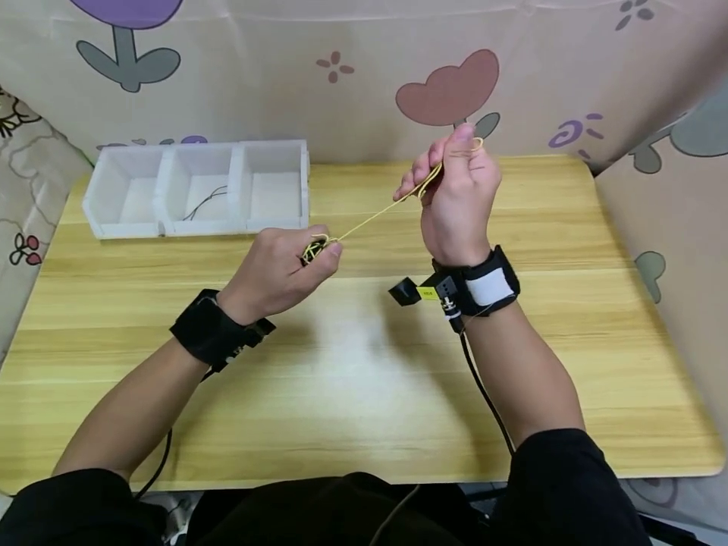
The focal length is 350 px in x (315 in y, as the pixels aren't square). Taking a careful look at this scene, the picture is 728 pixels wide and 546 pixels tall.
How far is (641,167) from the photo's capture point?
575 millimetres

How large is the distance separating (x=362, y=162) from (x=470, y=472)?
0.589m

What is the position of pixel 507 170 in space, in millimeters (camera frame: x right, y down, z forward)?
(266, -213, 683)

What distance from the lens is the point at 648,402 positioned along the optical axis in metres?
0.499

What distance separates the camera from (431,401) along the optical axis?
49.5 cm

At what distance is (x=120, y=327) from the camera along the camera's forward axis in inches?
19.86

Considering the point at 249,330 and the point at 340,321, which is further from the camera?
the point at 340,321

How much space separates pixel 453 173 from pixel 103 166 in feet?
1.948

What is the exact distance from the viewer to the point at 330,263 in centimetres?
30.3

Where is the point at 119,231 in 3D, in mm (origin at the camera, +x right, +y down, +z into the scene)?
(-408, -76, 541)

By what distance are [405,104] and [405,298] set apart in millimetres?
364

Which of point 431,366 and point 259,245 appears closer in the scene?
point 259,245

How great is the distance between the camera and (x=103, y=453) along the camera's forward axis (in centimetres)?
28.9

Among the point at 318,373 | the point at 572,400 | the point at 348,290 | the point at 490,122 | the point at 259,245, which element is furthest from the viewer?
the point at 490,122

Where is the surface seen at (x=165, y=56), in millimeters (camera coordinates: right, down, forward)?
(-249, -303, 414)

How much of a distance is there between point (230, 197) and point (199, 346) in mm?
334

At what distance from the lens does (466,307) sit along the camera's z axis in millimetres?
340

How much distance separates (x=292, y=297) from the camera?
30.9 centimetres

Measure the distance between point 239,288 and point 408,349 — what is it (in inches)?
11.73

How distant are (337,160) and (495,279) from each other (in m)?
0.465

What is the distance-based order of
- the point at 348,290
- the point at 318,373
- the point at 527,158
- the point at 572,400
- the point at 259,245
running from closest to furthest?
the point at 259,245, the point at 572,400, the point at 318,373, the point at 348,290, the point at 527,158

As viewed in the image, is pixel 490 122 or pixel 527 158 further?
pixel 527 158

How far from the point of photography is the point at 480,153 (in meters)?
0.311
